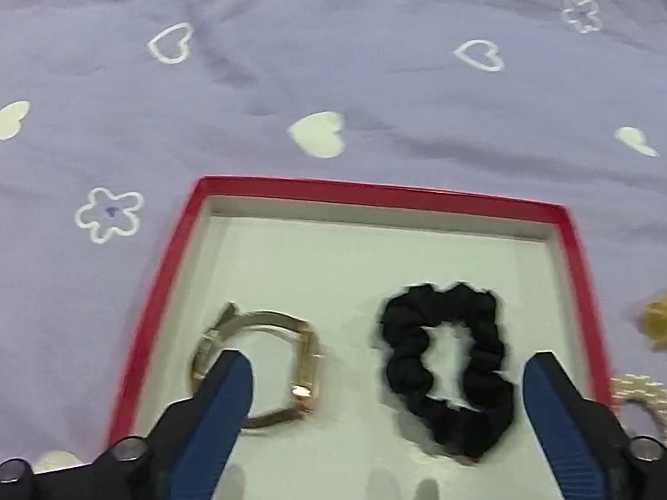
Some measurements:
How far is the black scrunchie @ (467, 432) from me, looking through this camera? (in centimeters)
17.5cm
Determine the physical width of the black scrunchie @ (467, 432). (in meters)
0.052m
